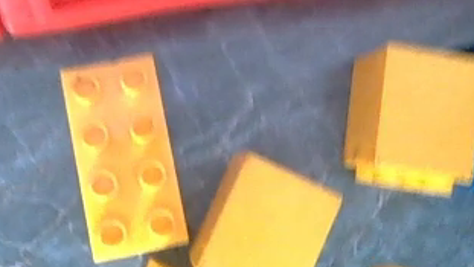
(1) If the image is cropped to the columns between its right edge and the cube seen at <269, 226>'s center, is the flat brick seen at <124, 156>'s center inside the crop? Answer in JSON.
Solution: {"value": "no"}
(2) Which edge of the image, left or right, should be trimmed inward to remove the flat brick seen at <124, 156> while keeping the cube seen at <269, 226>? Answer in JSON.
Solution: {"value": "left"}
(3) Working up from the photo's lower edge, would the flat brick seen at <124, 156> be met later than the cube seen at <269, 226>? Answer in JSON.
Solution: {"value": "yes"}
